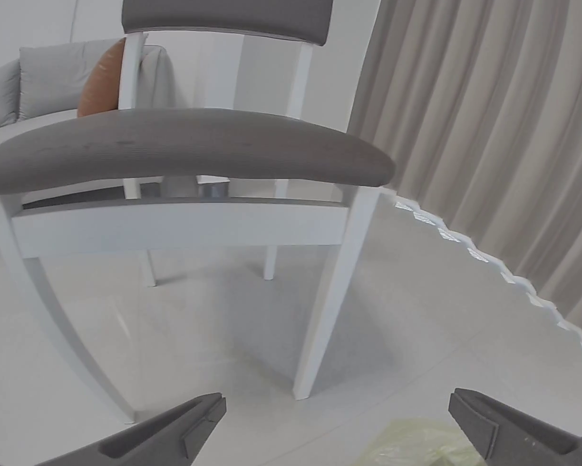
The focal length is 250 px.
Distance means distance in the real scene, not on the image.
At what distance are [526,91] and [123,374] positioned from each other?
1.875 meters

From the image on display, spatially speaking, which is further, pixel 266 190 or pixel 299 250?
pixel 266 190

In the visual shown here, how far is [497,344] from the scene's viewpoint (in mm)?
569

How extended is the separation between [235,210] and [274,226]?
0.038m

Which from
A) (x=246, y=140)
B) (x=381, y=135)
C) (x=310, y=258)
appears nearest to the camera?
(x=246, y=140)

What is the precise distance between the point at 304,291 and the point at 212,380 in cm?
36.1

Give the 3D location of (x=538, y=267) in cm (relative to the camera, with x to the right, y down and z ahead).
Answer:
(122.3, 12.3, 84.2)

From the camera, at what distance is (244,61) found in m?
1.492

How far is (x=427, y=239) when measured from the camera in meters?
1.179

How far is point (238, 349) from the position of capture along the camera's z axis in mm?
510

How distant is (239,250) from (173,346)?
0.416 meters

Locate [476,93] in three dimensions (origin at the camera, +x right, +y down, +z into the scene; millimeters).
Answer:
(984, -831, 1061)

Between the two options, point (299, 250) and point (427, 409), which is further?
point (299, 250)

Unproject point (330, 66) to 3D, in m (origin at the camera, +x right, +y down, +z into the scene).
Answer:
(0.263, -1.304, 1.743)

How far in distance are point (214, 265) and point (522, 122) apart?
156.0 centimetres

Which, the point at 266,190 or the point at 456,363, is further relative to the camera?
the point at 266,190

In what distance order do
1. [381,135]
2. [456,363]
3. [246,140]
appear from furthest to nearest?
[381,135], [456,363], [246,140]

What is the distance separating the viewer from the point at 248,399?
16.05 inches

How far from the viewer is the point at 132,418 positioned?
1.089 feet

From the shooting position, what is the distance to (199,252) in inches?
31.80

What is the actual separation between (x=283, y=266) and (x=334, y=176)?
633mm

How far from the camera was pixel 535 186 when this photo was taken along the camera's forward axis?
856 mm

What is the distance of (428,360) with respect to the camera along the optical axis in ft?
1.691
